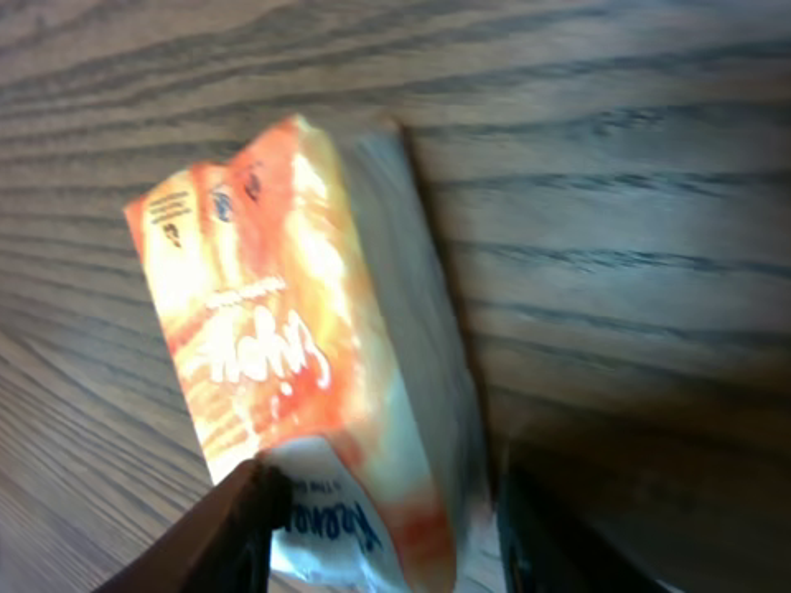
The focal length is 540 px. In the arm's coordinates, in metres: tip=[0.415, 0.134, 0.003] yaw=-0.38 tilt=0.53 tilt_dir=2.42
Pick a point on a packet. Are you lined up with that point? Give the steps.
Packet: pixel (284, 244)
Spot straight below the gripper: (397, 489)
Error right in the picture: about -0.011 m
Error up in the picture: about 0.045 m
Picture right, in the arm's axes = (cos(yaw), sin(yaw)) = (cos(-0.38), sin(-0.38)) = (0.929, -0.371)
Picture up, in the arm's axes = (-sin(yaw), cos(yaw)) = (0.371, 0.929)
Move = error right * picture right + error up * picture up = -0.011 * (0.929, -0.371) + 0.045 * (0.371, 0.929) = (0.006, 0.046) m
Goal = tip + move = (0.415, 0.134) + (0.006, 0.046) = (0.421, 0.180) m
Distance to move = sqrt(0.006^2 + 0.046^2) = 0.046 m
Lined up (within 0.02 m)? 0.046 >= 0.02, so no
